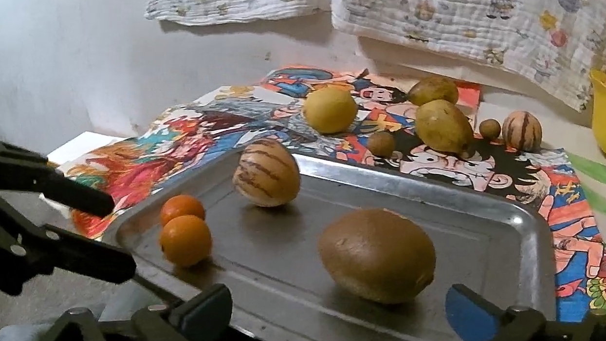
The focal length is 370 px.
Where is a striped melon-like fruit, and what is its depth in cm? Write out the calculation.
Position in the image: (266, 173)
Opposite edges: (243, 151), (292, 200)
Size in the image = √((292 − 243)² + (200 − 151)²) = 69 px
Physical size ≈ 5.4 cm
Depth = focal length × physical size ÷ size in the image = 370 × 5.4 ÷ 69 = 29.0 cm
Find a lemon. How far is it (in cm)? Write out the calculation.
Position in the image: (330, 110)
Opposite edges: (305, 120), (355, 101)
Size in the image = √((355 − 305)² + (120 − 101)²) = 53 px
Physical size ≈ 6.1 cm
Depth = focal length × physical size ÷ size in the image = 370 × 6.1 ÷ 53 = 42.6 cm
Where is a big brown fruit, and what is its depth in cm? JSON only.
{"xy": [378, 254], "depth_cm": 17.7}
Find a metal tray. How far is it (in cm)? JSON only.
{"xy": [480, 244], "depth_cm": 25.5}
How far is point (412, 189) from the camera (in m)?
0.309
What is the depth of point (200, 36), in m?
0.727
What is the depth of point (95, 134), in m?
1.099
